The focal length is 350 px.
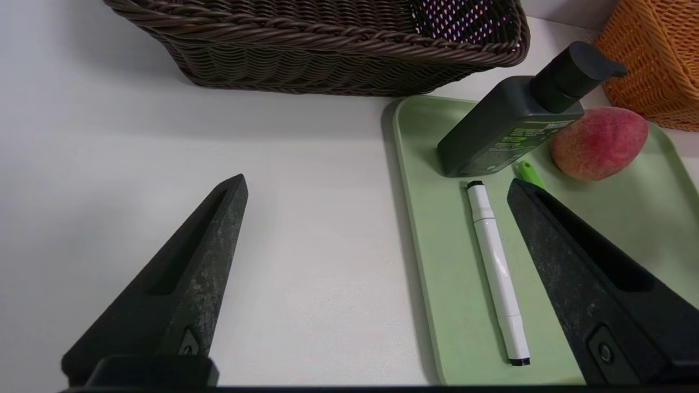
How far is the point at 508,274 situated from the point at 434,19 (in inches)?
10.06

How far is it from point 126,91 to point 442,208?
0.897 ft

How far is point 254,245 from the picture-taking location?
10.00 inches

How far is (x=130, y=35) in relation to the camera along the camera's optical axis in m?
0.289

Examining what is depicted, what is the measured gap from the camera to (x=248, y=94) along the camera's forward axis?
0.299m

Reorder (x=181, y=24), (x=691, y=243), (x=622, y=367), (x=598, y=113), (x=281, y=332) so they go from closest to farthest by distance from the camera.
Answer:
(x=622, y=367)
(x=181, y=24)
(x=281, y=332)
(x=598, y=113)
(x=691, y=243)

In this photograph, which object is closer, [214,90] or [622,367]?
[622,367]

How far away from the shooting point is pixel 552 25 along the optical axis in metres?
0.484

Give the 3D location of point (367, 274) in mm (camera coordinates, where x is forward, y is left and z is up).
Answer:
(270, -14, -58)

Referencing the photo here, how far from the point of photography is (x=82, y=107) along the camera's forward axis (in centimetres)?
25.6

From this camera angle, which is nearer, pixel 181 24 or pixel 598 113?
pixel 181 24

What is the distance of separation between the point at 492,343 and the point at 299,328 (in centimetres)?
15.3

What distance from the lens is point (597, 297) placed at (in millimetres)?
78

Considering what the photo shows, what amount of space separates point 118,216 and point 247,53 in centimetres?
14.0

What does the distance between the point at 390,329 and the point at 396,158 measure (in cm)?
14.7

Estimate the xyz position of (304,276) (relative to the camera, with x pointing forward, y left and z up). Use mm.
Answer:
(256, 32, -56)

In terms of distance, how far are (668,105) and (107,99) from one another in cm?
55.8

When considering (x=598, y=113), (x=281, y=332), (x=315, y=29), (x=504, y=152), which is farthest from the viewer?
(x=598, y=113)

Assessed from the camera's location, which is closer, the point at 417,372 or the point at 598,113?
the point at 417,372

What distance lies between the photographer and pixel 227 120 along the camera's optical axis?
28.4 centimetres

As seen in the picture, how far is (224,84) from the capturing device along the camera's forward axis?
0.286 meters

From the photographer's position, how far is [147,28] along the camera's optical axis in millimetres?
199

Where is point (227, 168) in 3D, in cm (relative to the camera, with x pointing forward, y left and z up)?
(27.0, 9.3, 2.3)
